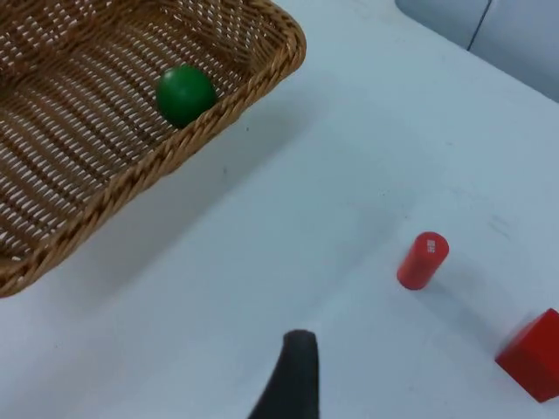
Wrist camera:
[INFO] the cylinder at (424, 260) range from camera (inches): 17.6
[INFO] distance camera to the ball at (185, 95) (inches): 18.0
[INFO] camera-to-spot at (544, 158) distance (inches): 23.0
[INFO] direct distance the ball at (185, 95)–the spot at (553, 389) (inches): 15.1
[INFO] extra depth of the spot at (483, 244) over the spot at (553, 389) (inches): 4.0
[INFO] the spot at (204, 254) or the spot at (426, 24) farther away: spot at (426, 24)
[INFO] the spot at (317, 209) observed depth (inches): 21.0
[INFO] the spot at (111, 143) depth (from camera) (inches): 19.8
